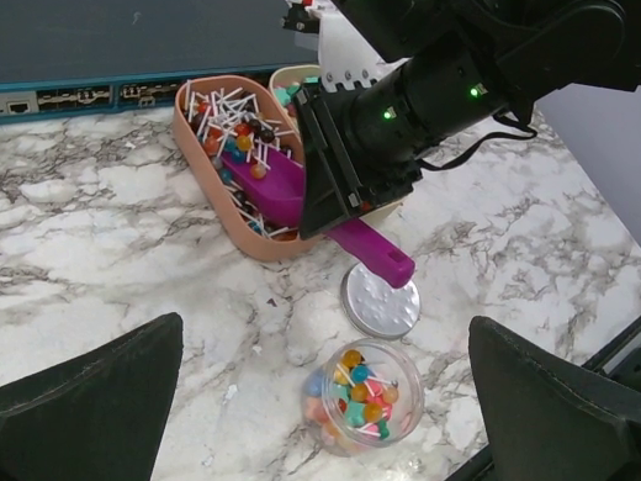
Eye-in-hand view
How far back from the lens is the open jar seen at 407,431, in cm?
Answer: 36.4
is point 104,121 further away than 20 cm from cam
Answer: Yep
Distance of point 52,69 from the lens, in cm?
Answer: 41.9
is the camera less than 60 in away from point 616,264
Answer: Yep
